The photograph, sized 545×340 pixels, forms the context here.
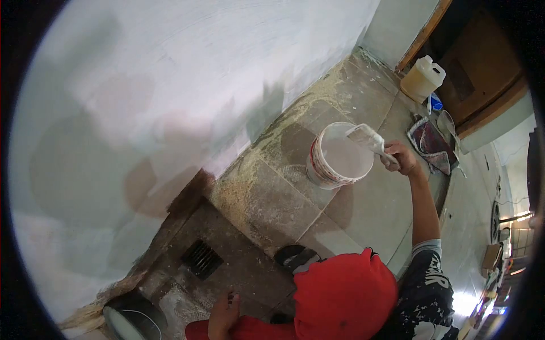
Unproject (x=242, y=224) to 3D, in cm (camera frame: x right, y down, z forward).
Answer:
(-11.3, 18.2, 58.2)

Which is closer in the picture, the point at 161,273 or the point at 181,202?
the point at 181,202

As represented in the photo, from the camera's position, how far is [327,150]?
0.62 m

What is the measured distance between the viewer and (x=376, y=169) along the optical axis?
0.65 meters

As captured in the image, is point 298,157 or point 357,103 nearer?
point 298,157

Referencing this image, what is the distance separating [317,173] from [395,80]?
0.91 metres

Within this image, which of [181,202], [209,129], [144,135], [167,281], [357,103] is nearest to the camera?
[144,135]

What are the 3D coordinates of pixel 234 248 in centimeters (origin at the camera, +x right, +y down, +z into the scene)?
(-15.6, 29.4, 61.5)

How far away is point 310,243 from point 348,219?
16.8 cm

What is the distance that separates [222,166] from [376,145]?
47.7 cm

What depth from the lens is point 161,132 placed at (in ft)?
0.81

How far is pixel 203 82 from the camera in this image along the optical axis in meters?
0.25

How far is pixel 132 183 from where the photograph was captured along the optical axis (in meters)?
0.25

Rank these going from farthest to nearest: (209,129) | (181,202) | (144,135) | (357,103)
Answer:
(357,103) > (181,202) > (209,129) > (144,135)

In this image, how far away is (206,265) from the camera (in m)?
0.59

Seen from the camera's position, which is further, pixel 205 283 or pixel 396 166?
pixel 205 283

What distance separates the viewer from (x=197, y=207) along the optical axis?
63.8 centimetres

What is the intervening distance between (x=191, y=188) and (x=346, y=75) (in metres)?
0.90

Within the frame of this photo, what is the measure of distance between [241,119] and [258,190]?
10.06 inches

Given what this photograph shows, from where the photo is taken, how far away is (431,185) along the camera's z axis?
2.057 ft

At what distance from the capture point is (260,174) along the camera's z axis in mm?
625

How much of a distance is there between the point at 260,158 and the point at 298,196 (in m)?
0.20

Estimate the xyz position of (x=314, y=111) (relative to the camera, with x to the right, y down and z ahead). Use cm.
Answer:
(16.8, -25.4, 69.4)
